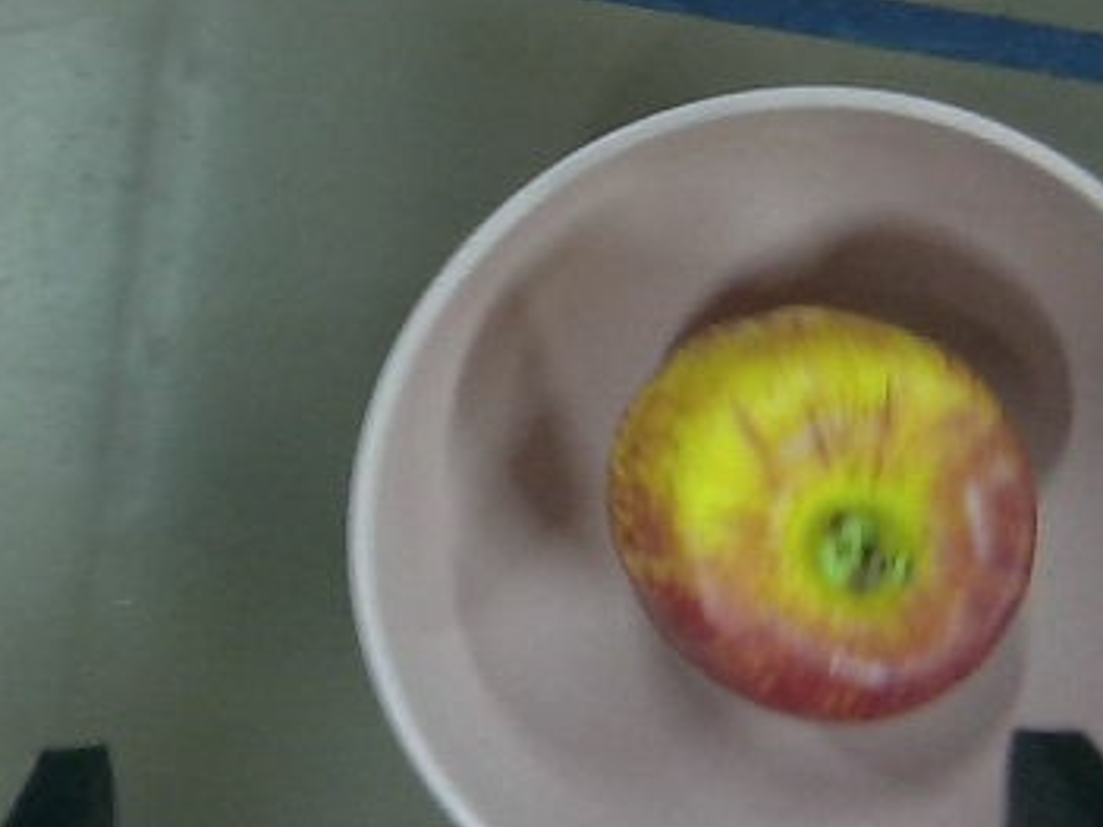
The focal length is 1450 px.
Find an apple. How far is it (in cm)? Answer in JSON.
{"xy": [821, 482], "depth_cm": 24.1}
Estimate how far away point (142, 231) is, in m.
0.30
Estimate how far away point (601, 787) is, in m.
0.28
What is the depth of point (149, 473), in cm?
30.9
